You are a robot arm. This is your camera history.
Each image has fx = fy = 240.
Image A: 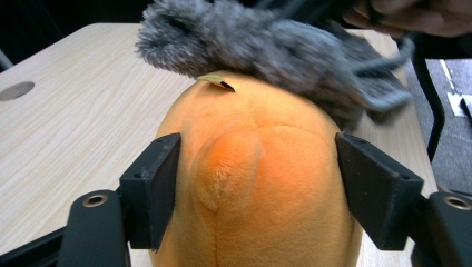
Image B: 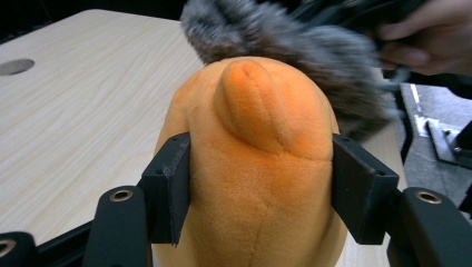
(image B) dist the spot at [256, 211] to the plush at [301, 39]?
~3.4 inches
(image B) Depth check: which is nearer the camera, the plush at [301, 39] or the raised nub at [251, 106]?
the raised nub
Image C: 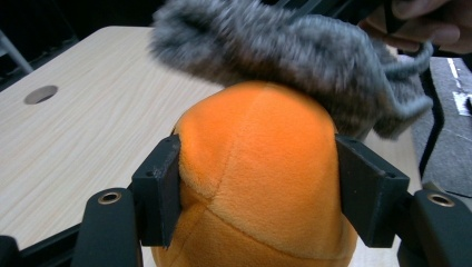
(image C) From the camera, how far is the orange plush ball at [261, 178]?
~2.9 inches
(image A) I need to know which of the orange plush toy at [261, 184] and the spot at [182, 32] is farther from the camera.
the spot at [182, 32]
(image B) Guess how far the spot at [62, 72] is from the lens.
~13.3 inches
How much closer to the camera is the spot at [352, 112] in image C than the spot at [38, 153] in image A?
5.5 inches
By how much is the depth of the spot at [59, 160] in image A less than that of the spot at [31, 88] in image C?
6.1 inches
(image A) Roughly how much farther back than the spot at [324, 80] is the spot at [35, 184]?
~4.6 inches
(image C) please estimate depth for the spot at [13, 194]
~9.9 inches
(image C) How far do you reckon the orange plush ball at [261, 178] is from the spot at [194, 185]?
~0.8 inches
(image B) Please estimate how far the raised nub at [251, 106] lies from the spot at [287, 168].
~0.9 inches
